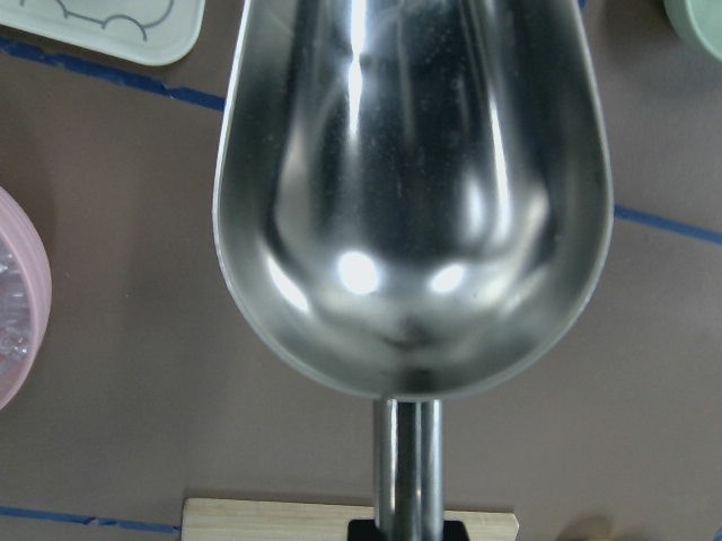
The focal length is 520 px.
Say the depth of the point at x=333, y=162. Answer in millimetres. 139 millimetres
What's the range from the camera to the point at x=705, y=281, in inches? 18.5 inches
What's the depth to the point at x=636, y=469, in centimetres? 54.2 centimetres
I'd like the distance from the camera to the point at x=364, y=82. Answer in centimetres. 14.4 centimetres
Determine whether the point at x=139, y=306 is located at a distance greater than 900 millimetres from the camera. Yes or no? no
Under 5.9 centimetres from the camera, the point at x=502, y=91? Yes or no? no
